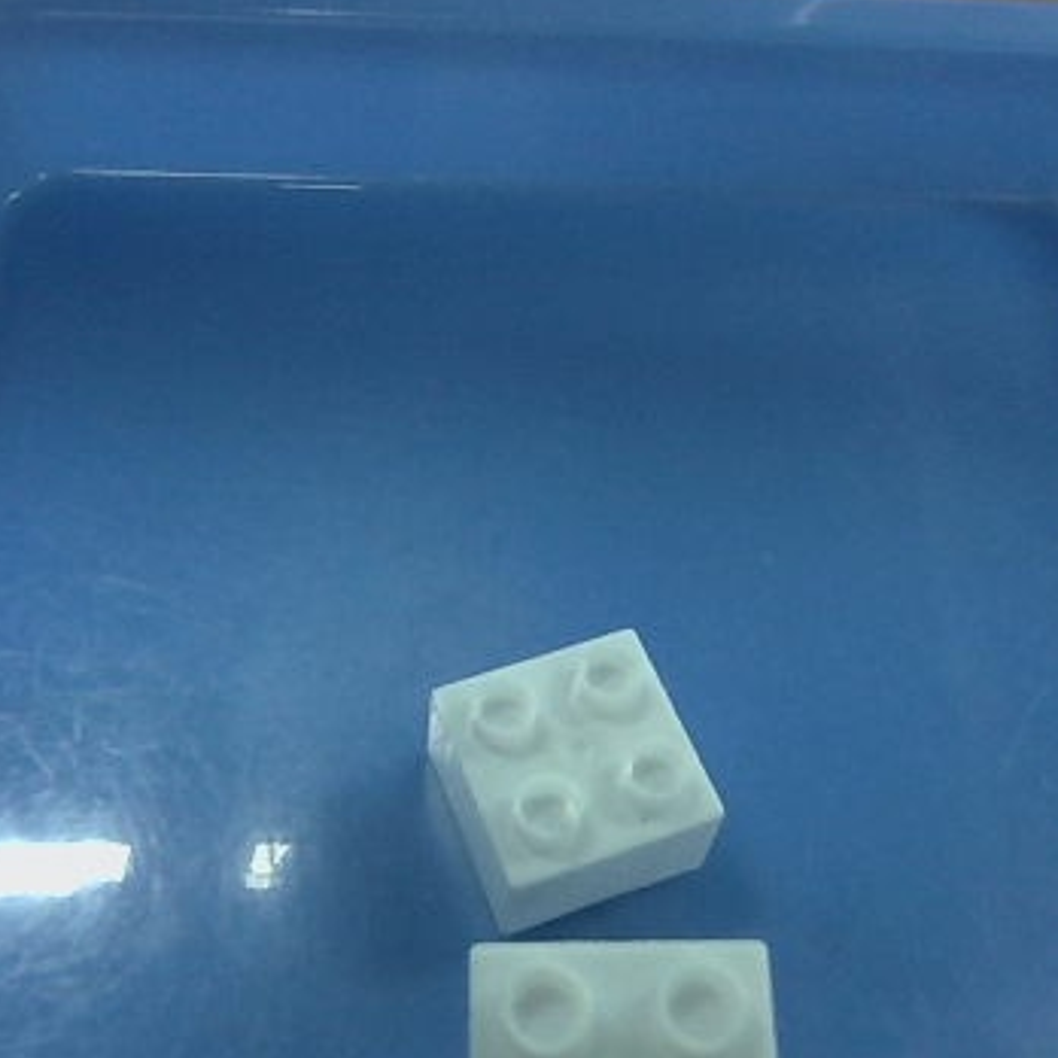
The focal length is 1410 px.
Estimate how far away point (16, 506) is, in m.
0.235
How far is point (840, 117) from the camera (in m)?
0.276
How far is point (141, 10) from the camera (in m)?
0.256
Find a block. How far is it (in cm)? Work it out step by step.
Location: (582, 795)
Endpoints: (532, 657), (616, 895)
Span in pixels = sqrt((616 - 532)^2 + (895 - 657)^2) = 252 px
True span ≈ 3.6 cm
Distance = focal length * true span / span in pixels = 1410 * 3.6 / 252 = 20.1 cm
